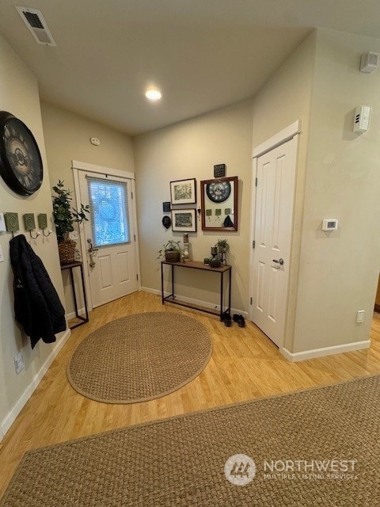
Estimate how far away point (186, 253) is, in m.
3.166
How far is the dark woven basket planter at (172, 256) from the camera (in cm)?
311.8
